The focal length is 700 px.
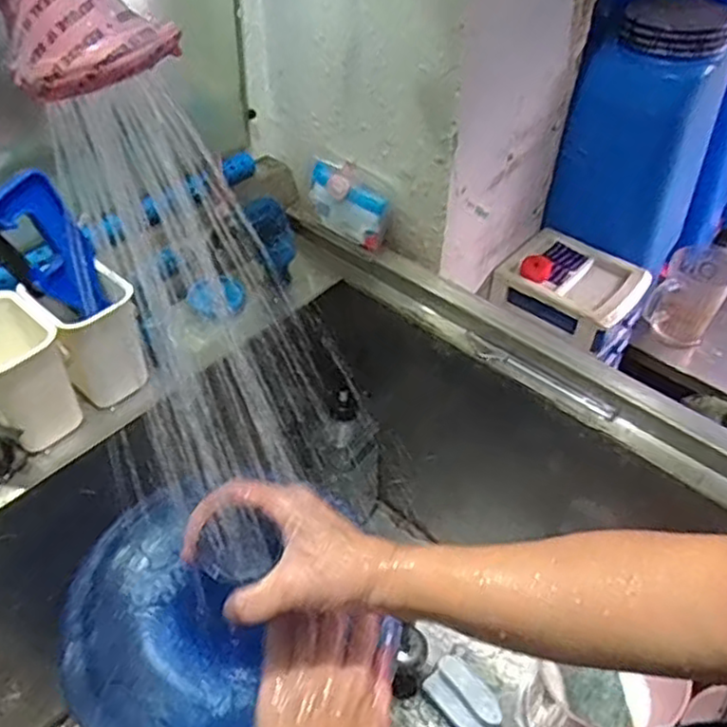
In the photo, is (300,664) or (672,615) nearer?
(672,615)

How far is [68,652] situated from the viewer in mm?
501

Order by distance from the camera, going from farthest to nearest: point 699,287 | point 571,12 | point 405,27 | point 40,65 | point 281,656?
point 699,287 → point 571,12 → point 405,27 → point 281,656 → point 40,65

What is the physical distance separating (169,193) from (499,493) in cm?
56.8

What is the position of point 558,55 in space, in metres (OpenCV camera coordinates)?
(0.211, -0.333, 0.754)

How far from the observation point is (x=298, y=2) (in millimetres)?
704

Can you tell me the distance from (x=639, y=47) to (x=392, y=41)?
32.0 centimetres

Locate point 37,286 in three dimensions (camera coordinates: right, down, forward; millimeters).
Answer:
(-278, -66, 594)

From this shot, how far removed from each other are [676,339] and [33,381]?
32.92 inches

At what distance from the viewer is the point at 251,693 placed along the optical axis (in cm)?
47.0

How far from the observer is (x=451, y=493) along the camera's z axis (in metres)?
0.94

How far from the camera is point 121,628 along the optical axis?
493 millimetres

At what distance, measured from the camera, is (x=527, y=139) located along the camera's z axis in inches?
30.44

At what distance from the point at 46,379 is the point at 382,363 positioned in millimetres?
395

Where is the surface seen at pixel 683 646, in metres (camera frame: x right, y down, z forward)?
(0.170, 0.151, 0.371)

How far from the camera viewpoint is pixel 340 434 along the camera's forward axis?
837mm

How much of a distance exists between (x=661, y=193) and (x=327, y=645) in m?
0.74

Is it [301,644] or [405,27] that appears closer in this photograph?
[301,644]

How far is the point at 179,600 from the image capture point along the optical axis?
491 mm

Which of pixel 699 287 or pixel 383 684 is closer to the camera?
pixel 383 684

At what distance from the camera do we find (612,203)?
0.93 meters

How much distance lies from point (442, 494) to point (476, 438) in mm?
96

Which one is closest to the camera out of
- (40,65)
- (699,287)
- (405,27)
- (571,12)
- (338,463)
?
(40,65)
